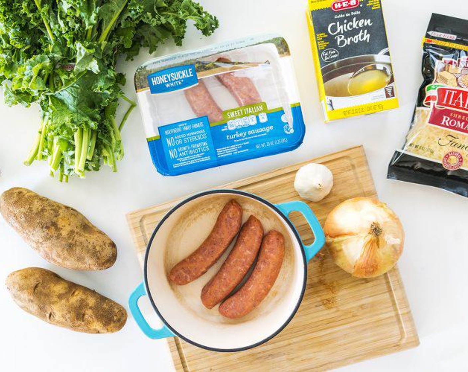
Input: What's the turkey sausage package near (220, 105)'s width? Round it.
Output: 22 centimetres
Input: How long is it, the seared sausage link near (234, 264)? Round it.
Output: 13 centimetres
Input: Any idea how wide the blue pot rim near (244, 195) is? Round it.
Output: 20 centimetres
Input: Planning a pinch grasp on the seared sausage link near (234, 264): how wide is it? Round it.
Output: 3 centimetres
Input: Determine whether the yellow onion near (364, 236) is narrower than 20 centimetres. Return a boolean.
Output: true
